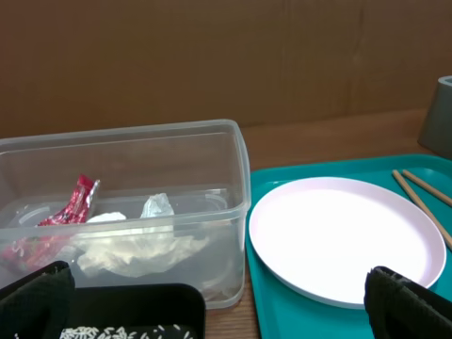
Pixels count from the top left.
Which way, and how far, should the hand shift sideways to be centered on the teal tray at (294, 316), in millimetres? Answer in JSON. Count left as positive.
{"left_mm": -63}
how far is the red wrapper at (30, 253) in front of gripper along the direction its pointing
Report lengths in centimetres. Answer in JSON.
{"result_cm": 11.3}
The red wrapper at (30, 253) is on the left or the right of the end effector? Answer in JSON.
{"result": "left"}
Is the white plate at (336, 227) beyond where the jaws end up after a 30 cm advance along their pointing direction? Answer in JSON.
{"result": false}
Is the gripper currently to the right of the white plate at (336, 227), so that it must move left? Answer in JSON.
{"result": false}
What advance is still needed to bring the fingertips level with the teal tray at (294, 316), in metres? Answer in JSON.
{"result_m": 0.108}
